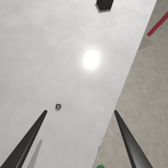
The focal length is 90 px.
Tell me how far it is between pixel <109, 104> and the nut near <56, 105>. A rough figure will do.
~110 millimetres
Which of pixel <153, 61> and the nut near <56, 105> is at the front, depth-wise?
The nut near <56, 105>.
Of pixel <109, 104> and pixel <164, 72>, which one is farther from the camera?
It would be pixel <164, 72>.
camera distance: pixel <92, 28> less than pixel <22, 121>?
no
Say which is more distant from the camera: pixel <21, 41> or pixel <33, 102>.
That's pixel <21, 41>.
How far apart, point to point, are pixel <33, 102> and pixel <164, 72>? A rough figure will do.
My estimate is 1516 millimetres.
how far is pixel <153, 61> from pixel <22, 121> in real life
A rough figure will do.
Around 1520 millimetres, point to point.
